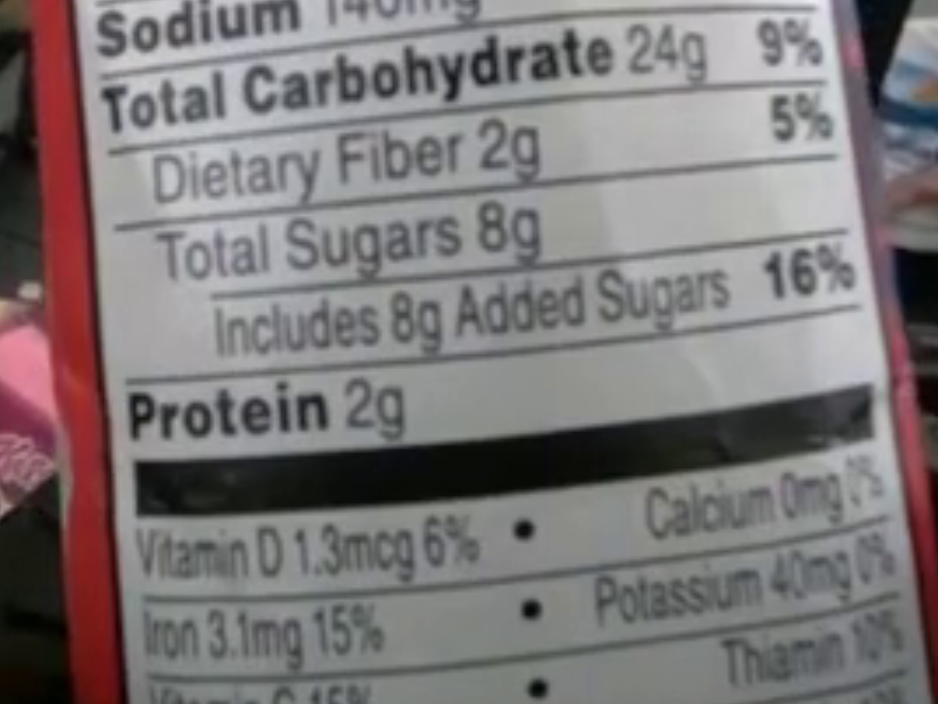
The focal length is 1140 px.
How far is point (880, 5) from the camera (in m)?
0.575
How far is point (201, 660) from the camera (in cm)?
5.9
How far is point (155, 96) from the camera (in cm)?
6.2
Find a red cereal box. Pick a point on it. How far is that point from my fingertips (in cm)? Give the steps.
Where the fingertips would meet: at (432, 416), depth ≈ 11.0 cm
Red cereal box: at (477, 208), depth ≈ 5.8 cm
Forward = object depth - fingertip depth = 5.8 - 11.0 = -5.2 cm
Right of the fingertips ≈ -0.2 cm
Down from the fingertips ≈ -2.0 cm
Distance = √(forward² + right² + down²) = √((-5.2)² + (-0.2)² + (-2.0)²) = 5.6 cm
